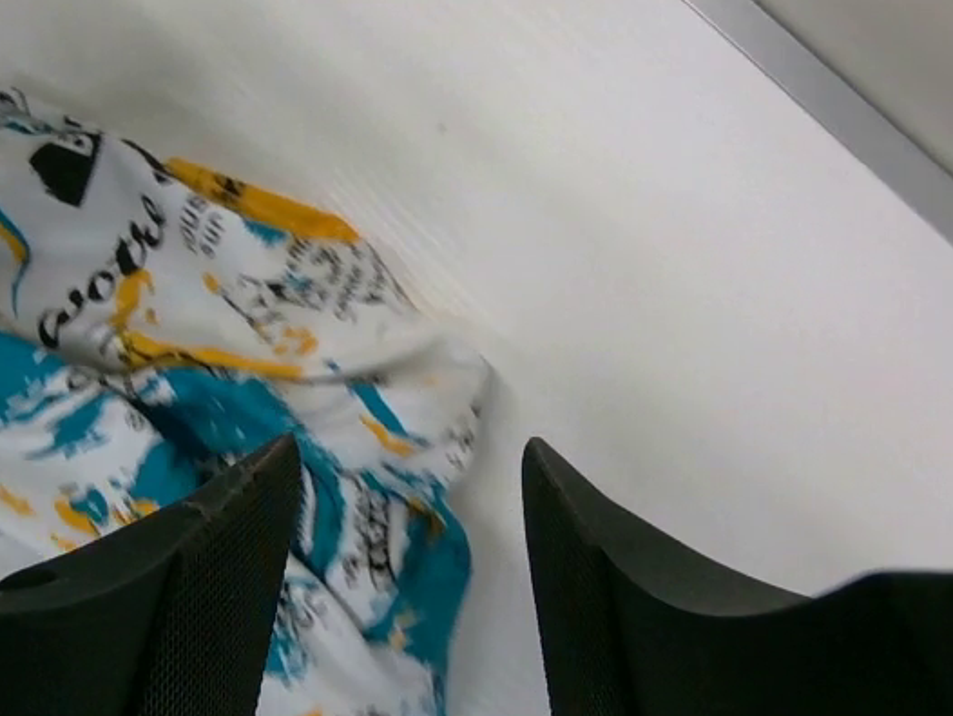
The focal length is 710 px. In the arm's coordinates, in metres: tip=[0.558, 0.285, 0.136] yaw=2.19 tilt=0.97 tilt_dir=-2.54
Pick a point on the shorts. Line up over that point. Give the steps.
Shorts: pixel (149, 385)
Spot straight below the gripper: (414, 444)
Error right in the image ≈ -0.082 m
Error up in the image ≈ 0.018 m
Image right, in the arm's axes = (cos(yaw), sin(yaw)) = (cos(2.19), sin(2.19)) = (-0.580, 0.814)
Image up, in the arm's axes = (-sin(yaw), cos(yaw)) = (-0.814, -0.580)
Move = error right × image right + error up × image up = -0.082 × (-0.580, 0.814) + 0.018 × (-0.814, -0.580) = (0.033, -0.077) m
Goal = tip + move = (0.558, 0.285) + (0.033, -0.077) = (0.591, 0.208) m
Length of the move = √(0.033² + (-0.077)²) = 0.084 m
Already lined up (within 0.02 m)? 0.084 ≥ 0.02, so no
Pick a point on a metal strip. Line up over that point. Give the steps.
Metal strip: pixel (819, 86)
Spot straight below the gripper: (414, 444)
Error right in the image ≈ 0.157 m
Error up in the image ≈ 0.137 m
Image right, in the arm's axes = (cos(yaw), sin(yaw)) = (cos(2.19), sin(2.19)) = (-0.580, 0.814)
Image up, in the arm's axes = (-sin(yaw), cos(yaw)) = (-0.814, -0.580)
Move = error right × image right + error up × image up = 0.157 × (-0.580, 0.814) + 0.137 × (-0.814, -0.580) = (-0.203, 0.048) m
Goal = tip + move = (0.558, 0.285) + (-0.203, 0.048) = (0.355, 0.333) m
Length of the move = √((-0.203)² + 0.048²) = 0.209 m
Already lined up (within 0.02 m)? 0.209 ≥ 0.02, so no
